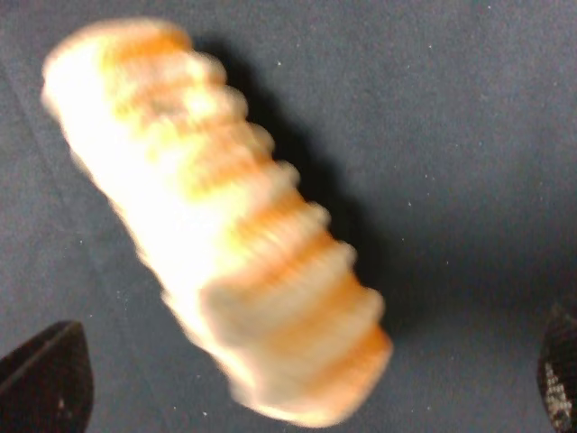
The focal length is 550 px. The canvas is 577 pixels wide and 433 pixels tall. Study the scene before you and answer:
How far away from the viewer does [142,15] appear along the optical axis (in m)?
0.200

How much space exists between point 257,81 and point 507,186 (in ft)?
0.321

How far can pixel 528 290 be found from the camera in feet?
0.675

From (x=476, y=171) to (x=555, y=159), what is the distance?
0.088ft

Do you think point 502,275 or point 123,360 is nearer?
point 502,275

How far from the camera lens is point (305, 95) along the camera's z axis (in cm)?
19.9

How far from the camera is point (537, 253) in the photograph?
0.663 feet

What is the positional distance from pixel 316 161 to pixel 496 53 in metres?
0.072

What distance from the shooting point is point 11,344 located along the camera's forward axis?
0.238 metres

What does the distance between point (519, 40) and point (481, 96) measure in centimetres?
2.2

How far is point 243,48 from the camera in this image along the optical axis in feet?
0.651

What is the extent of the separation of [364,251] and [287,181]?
51 mm

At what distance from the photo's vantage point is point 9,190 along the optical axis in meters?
0.222

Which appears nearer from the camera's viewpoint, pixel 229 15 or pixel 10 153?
pixel 229 15

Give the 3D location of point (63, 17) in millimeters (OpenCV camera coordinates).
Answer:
(-85, -75, 204)

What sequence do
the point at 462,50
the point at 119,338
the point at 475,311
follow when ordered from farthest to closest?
the point at 119,338 > the point at 475,311 > the point at 462,50

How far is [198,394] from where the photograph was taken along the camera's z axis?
0.233 metres

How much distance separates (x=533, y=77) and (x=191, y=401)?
183mm

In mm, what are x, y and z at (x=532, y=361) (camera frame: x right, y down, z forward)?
(91, 54, 212)

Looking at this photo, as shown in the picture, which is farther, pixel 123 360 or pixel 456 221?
pixel 123 360

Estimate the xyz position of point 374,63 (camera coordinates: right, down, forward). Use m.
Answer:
(0.028, -0.055, 0.194)

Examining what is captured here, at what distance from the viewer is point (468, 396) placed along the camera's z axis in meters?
0.218

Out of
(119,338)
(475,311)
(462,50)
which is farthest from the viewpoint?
(119,338)
